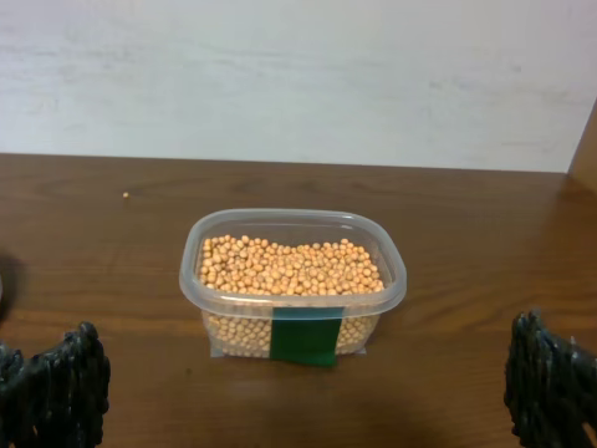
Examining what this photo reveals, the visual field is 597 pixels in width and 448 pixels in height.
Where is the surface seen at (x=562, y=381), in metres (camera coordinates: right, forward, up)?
(0.048, 0.072, -0.028)

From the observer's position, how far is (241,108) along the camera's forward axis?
1.871 ft

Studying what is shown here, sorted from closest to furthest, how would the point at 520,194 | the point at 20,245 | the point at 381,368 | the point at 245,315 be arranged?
the point at 245,315 < the point at 381,368 < the point at 20,245 < the point at 520,194

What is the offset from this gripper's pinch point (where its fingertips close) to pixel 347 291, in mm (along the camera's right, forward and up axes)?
(35, 188, -13)

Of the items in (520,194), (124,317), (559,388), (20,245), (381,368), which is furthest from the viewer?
(520,194)

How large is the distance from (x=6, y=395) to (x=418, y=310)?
33.1 cm

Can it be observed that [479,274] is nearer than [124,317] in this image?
No

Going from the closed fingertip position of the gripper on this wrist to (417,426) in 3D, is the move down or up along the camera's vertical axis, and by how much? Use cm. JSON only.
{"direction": "down", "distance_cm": 9.7}

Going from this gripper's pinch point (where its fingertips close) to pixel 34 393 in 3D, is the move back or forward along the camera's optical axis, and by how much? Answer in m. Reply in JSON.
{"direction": "back", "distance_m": 0.022}

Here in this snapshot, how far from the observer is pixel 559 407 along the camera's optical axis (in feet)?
0.23

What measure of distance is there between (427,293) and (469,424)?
131mm

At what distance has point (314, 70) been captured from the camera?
0.56 metres

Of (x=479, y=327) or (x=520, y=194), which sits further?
(x=520, y=194)

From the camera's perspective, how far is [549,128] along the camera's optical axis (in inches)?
25.06

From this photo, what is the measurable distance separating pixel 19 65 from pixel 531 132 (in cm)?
74.1

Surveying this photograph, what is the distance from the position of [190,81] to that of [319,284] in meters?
0.38

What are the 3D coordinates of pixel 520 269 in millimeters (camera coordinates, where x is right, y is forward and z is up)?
(232, 420, -47)

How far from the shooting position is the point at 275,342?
0.901 feet

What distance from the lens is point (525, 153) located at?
0.65 metres

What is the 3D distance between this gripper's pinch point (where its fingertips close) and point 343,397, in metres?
0.20

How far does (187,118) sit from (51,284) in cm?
30.3

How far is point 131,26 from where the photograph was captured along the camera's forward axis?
1.652 ft

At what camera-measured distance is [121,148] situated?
581 mm

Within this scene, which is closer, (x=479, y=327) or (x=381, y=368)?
(x=381, y=368)

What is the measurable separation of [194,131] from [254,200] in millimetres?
159

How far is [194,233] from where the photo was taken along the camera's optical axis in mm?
305

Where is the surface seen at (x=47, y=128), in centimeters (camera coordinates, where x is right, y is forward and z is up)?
(-34.8, 55.5, 13.2)
